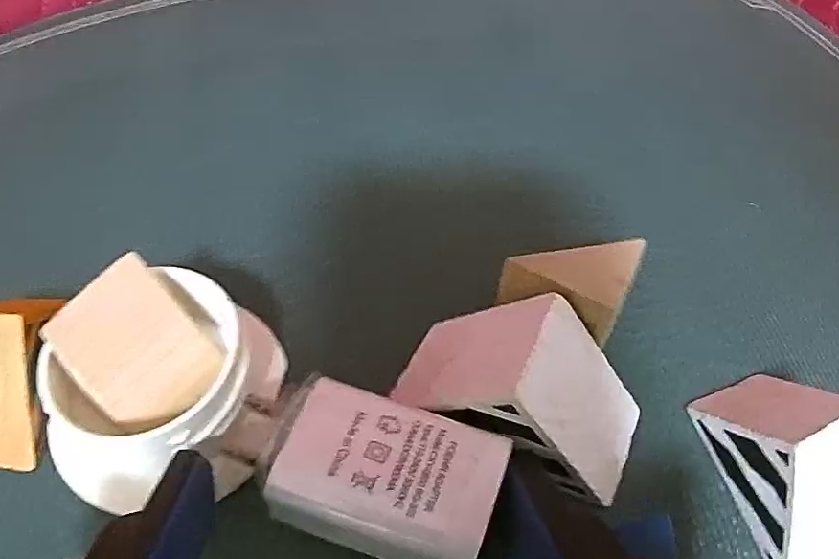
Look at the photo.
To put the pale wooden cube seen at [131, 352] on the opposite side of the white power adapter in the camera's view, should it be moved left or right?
Right.
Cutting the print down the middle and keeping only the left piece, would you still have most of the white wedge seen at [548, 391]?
No.
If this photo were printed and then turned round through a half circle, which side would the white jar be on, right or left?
Right.
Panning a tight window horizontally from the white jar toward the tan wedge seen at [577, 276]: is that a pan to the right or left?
Right.
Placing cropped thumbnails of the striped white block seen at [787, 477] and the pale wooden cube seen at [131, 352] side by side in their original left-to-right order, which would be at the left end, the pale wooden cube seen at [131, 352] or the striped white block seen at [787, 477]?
The pale wooden cube.
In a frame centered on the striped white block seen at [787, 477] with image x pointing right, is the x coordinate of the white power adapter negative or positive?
Negative.
